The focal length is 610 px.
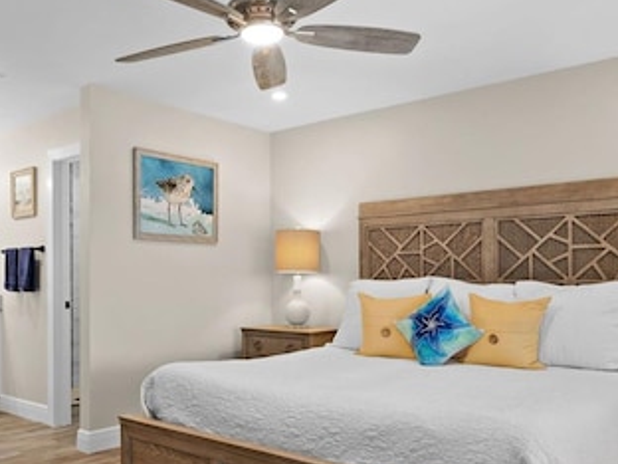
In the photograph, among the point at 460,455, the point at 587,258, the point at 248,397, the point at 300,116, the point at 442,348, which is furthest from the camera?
the point at 300,116

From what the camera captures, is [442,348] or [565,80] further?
[565,80]

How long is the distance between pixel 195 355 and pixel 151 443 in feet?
6.44

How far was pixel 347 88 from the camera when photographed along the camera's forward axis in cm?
457

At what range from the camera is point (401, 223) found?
4844 mm

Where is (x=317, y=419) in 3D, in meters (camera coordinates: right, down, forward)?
(0.03, 0.76, 2.38)

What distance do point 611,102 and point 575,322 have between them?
1519 millimetres

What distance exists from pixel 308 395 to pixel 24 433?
3161mm

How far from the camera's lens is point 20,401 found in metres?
5.13

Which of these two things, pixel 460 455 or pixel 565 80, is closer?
pixel 460 455

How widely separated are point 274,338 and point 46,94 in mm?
2517

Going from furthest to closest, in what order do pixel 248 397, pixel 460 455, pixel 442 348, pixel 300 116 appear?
pixel 300 116
pixel 442 348
pixel 248 397
pixel 460 455

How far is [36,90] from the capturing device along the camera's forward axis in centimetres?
441

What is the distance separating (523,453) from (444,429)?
0.91 feet

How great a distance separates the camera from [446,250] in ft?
15.0

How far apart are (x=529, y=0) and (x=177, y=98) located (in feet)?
8.30

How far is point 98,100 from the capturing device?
436 centimetres

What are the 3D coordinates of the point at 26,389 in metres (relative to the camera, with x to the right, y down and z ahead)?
(-2.51, 1.40, 5.11)

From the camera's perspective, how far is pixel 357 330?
13.5 ft

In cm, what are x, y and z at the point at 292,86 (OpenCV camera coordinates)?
(-13, -101, 449)

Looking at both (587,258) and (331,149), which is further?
(331,149)

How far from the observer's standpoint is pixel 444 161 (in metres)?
4.71

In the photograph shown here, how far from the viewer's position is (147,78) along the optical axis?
4.23 metres
